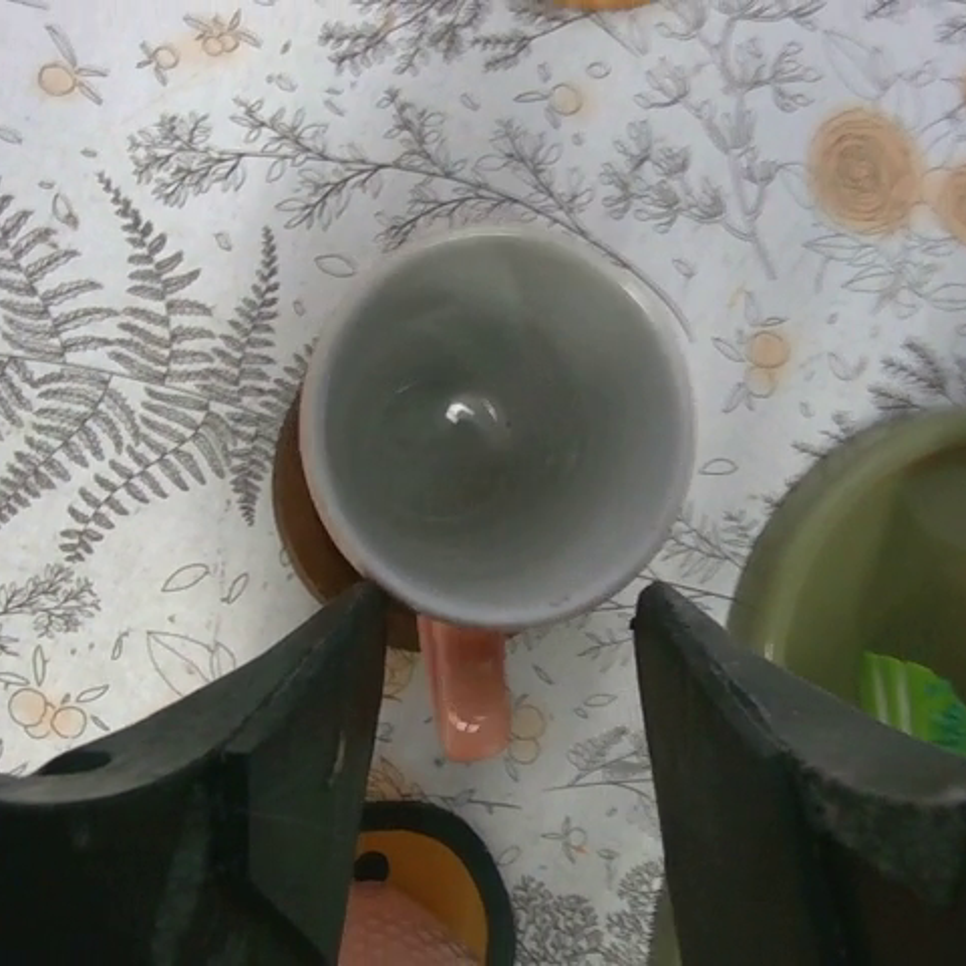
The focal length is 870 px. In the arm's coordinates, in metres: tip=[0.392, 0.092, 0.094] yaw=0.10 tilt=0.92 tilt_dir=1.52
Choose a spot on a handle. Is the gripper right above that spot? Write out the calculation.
Handle: at (459, 649)
Going straight down, the gripper lands at: (508, 599)
Gap right in the picture ≈ -0.006 m
Gap up in the picture ≈ -0.010 m
Picture right, in the arm's axes = (cos(yaw), sin(yaw)) = (cos(0.10), sin(0.10)) = (0.995, 0.100)
Picture up, in the arm's axes = (-sin(yaw), cos(yaw)) = (-0.100, 0.995)
Move = gap right × picture right + gap up × picture up = -0.006 × (0.995, 0.100) + (-0.010) × (-0.100, 0.995) = (-0.005, -0.011) m
Goal = tip + move = (0.392, 0.092) + (-0.005, -0.011) = (0.387, 0.081) m
Length of the move = √((-0.005)² + (-0.011)²) = 0.012 m
Lined up (within 0.02 m)? 0.012 < 0.02, so yes
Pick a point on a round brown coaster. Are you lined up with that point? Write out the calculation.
Round brown coaster: at (312, 568)
Going straight down, the gripper lands at: (508, 599)
Gap right in the picture ≈ -0.035 m
Gap up in the picture ≈ 0.001 m
Picture right, in the arm's axes = (cos(yaw), sin(yaw)) = (cos(0.10), sin(0.10)) = (0.995, 0.100)
Picture up, in the arm's axes = (-sin(yaw), cos(yaw)) = (-0.100, 0.995)
Move = gap right × picture right + gap up × picture up = -0.035 × (0.995, 0.100) + 0.001 × (-0.100, 0.995) = (-0.035, -0.003) m
Goal = tip + move = (0.392, 0.092) + (-0.035, -0.003) = (0.357, 0.089) m
Length of the move = √((-0.035)² + (-0.003)²) = 0.035 m
Lined up (within 0.02 m)? 0.035 ≥ 0.02, so no
